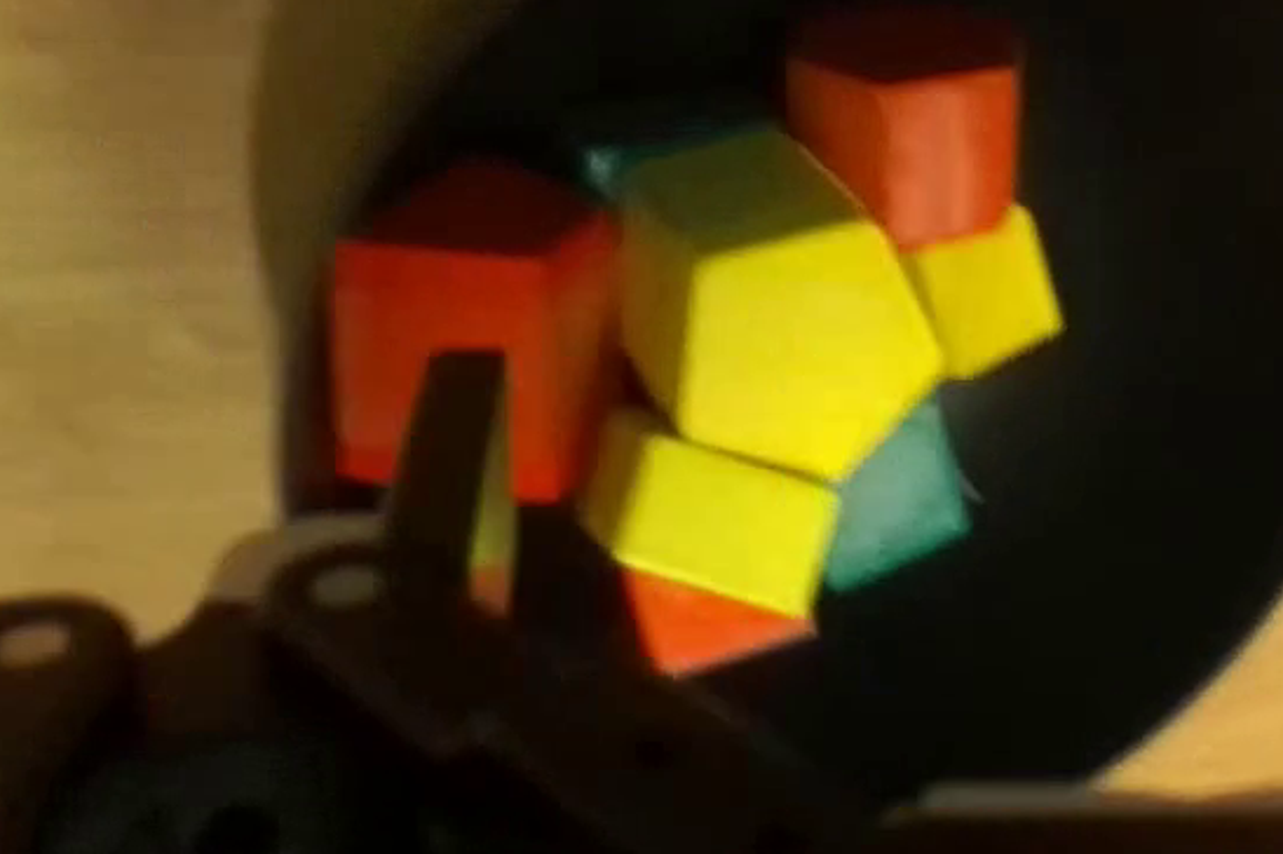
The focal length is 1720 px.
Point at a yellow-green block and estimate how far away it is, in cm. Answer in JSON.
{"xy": [782, 348], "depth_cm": 23.1}
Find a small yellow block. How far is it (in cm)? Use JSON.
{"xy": [981, 278], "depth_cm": 26.0}
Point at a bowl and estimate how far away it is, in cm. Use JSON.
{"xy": [1157, 442], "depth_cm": 30.1}
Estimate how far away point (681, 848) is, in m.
0.083
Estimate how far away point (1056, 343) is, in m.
0.314
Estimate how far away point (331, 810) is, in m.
0.114
